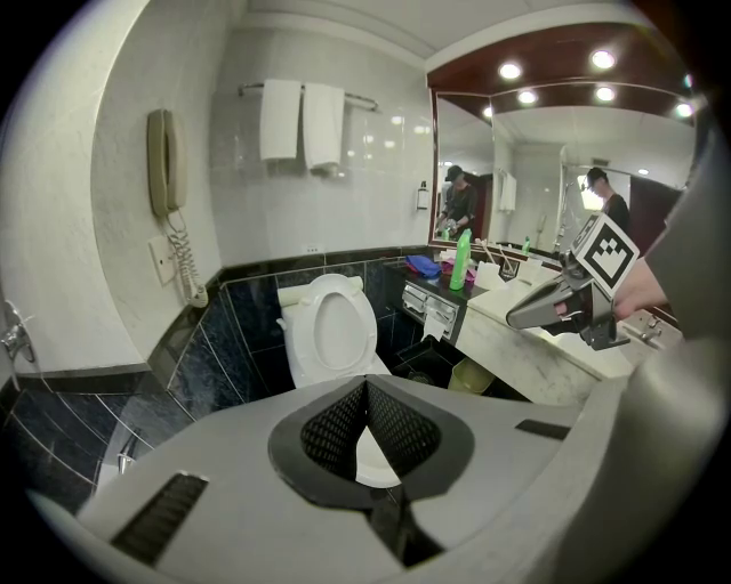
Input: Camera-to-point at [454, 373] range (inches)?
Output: 33.4 inches
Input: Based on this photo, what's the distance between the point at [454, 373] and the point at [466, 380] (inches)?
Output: 5.0 inches
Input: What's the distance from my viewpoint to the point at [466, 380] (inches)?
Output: 34.3 inches
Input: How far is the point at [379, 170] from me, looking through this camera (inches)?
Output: 30.2 inches
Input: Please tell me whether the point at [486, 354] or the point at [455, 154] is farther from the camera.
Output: the point at [455, 154]
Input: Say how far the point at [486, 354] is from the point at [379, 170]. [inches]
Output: 37.3 inches
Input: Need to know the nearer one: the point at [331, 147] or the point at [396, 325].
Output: the point at [331, 147]
